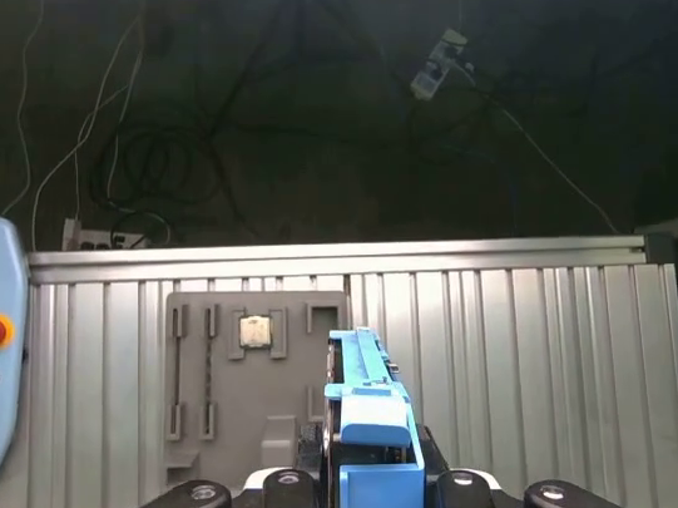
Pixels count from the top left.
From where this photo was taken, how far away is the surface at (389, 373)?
Depth: 0.177 m.
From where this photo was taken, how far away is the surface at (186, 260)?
Depth: 0.578 m.
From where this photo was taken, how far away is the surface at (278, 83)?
Depth: 1.459 m.
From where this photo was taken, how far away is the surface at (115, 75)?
Depth: 1.430 m.
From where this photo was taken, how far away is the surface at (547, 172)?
Depth: 1.503 m.
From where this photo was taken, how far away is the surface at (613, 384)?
Depth: 0.599 m.
